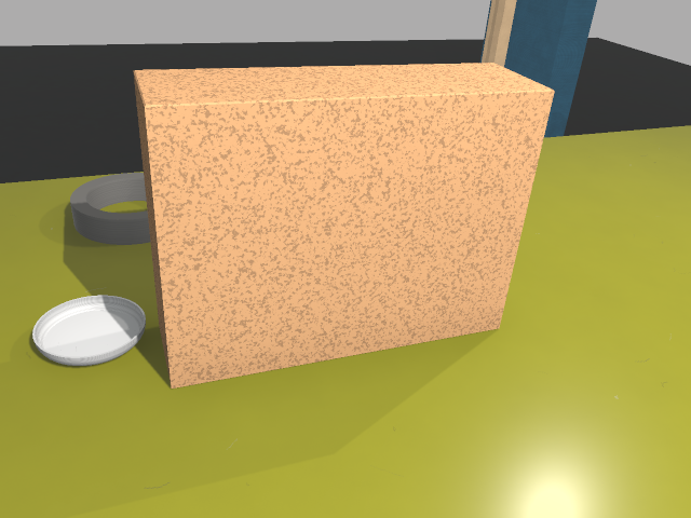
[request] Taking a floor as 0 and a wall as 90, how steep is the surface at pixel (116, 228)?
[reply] 90 degrees
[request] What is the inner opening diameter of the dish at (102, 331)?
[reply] 68 mm
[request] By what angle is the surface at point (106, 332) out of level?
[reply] 0 degrees
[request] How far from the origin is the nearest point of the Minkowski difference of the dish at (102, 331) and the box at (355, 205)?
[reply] 9 mm
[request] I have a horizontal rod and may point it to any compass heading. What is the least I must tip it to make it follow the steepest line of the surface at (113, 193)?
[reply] 90 degrees
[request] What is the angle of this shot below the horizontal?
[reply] 30 degrees
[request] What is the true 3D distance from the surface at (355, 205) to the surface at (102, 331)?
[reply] 200 mm
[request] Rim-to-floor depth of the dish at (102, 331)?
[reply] 9 mm
